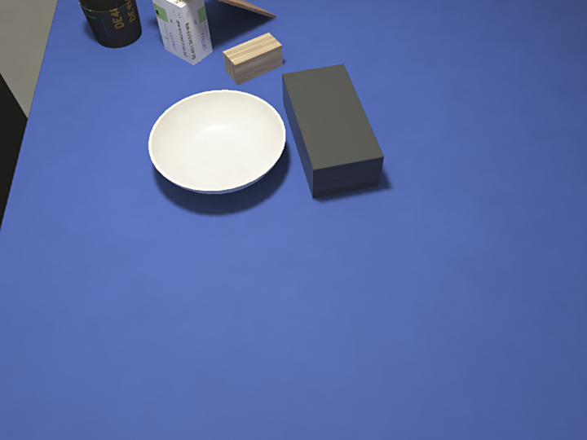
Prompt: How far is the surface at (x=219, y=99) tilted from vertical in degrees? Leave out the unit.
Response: 26

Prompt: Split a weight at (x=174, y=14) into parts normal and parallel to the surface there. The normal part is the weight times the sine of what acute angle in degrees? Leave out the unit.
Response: 0

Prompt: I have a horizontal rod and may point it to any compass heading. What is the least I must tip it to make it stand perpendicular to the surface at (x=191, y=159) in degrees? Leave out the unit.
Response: 89

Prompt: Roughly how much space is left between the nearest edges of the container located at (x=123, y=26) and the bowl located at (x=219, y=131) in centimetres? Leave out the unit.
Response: 19

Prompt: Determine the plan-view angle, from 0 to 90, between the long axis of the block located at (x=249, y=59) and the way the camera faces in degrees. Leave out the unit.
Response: 58

